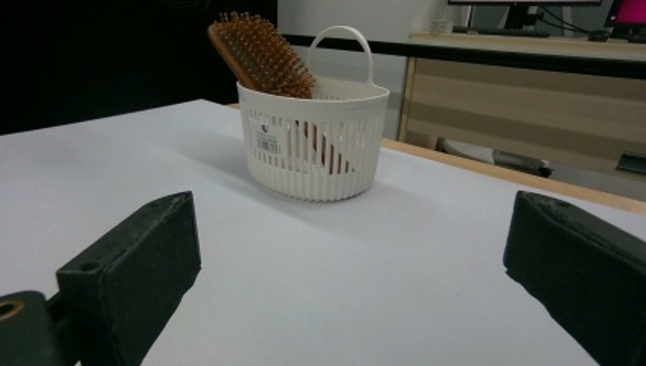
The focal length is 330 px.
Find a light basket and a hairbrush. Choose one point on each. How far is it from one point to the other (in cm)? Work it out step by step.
Light basket: at (316, 144), depth ≈ 29.8 cm
Hairbrush: at (259, 52), depth ≈ 35.3 cm
Difference across the image ≈ 12.1 cm
Depth difference = 35.3 − 29.8 = 5.5 cm
Distance = √(difference across the image² + depth difference²) = √(12.1² + 5.5²) = 13.3 cm
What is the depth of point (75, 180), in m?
0.350
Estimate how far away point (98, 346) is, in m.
0.058
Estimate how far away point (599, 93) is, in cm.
108.6
